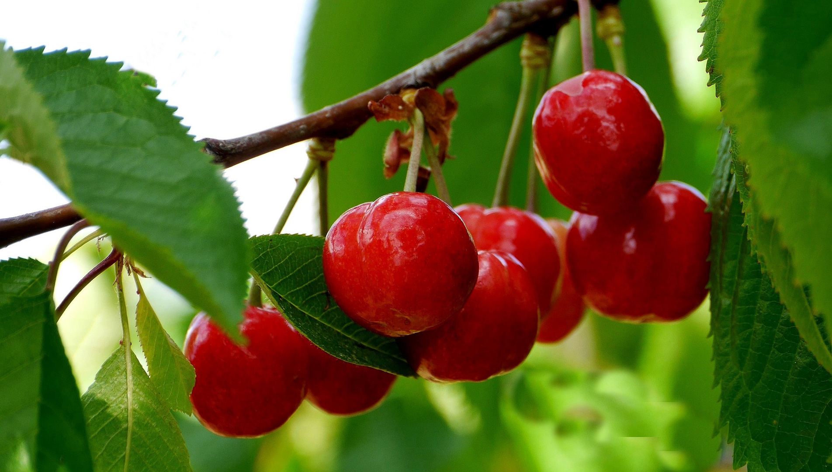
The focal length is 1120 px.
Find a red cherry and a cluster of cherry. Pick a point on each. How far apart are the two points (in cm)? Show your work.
Red cherry: at (400, 263), depth: about 15.1 cm
Cluster of cherry: at (480, 270), depth: about 16.8 cm
Offset in the image plane: about 1.2 cm
Depth offset = 16.8 - 15.1 = 1.7 cm
Total distance = sqrt(offset in the image plane^2 + depth offset^2) = sqrt(1.2^2 + 1.7^2) = 2.1 cm
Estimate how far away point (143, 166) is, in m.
0.127
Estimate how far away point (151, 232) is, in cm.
11.8
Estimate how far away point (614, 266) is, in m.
0.193
